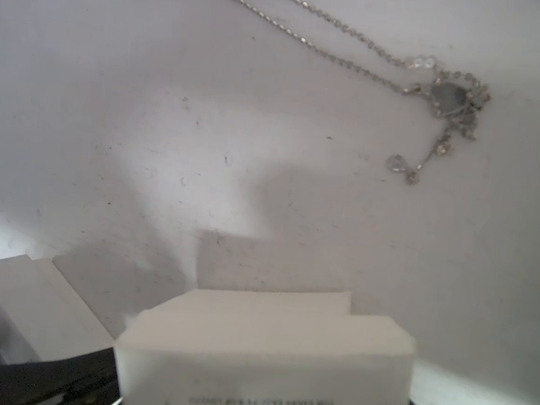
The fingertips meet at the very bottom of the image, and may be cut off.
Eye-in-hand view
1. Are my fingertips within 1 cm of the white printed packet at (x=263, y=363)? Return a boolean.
false
